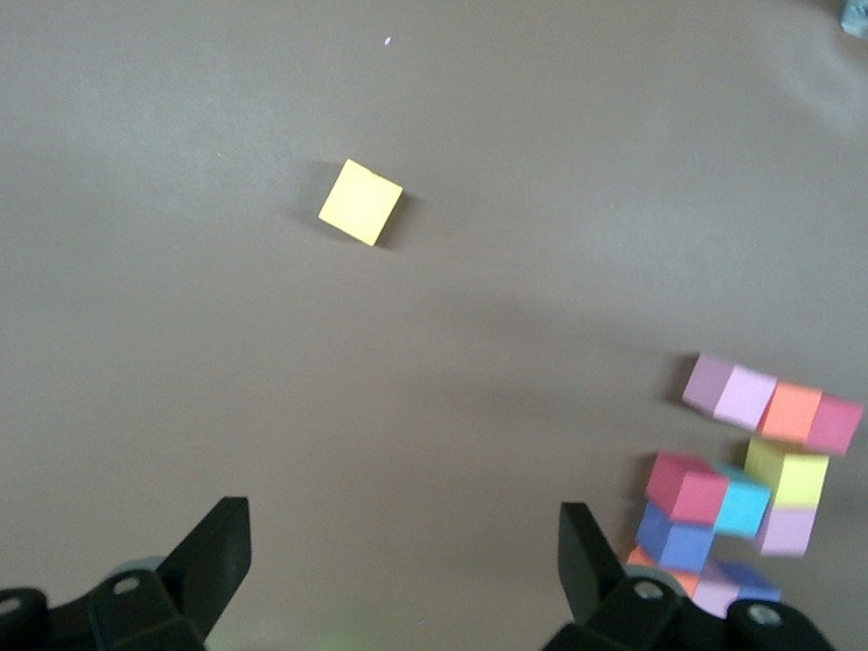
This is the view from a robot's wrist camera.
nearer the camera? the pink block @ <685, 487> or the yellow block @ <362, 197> Looks like the yellow block.
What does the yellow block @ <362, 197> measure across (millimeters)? roughly 59 mm
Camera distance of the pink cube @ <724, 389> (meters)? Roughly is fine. 0.59 m from the camera.
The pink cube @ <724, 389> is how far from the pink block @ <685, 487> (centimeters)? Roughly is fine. Roughly 12 cm in a straight line.
